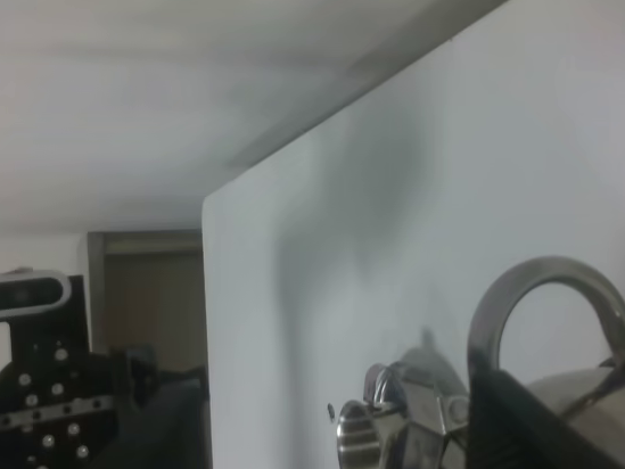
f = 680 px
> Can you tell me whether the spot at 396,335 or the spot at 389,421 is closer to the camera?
spot at 389,421
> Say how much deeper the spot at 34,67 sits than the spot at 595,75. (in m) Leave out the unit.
0.173
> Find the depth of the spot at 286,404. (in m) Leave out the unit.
0.607
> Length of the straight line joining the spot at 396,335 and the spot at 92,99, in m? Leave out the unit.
0.274
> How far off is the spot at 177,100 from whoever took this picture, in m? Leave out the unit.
0.515
